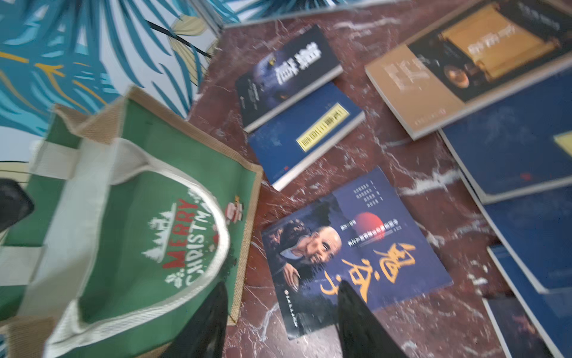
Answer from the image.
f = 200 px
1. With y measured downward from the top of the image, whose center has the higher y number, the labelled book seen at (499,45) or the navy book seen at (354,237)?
the navy book
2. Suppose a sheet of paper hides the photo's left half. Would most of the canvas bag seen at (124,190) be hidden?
yes
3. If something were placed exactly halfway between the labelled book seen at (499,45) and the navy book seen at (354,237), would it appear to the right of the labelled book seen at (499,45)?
no
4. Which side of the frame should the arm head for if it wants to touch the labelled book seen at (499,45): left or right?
right
